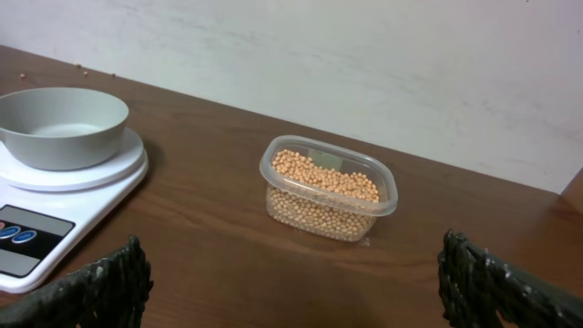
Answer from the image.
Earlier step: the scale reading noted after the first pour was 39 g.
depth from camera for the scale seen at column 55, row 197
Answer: 27.8 cm
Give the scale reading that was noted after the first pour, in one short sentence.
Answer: The scale reading noted after the first pour was 39 g.
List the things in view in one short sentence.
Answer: In view are a grey bowl, a white digital scale, a clear container of small round tan pieces, a brown table, a pale wall and two dark gripper fingers.
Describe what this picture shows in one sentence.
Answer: A brown table against a white wall holds a clear plastic container of small tan beads or beans and a white scale with a grey bowl on it, with dark gripper fingers at the bottom edge.
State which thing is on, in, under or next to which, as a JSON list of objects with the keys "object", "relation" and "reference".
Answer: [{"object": "grey bowl", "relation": "on", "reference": "white scale"}, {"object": "small tan pieces", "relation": "in", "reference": "clear container"}, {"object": "clear container", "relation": "on", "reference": "brown table"}, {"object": "white scale", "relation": "on", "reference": "brown table"}]
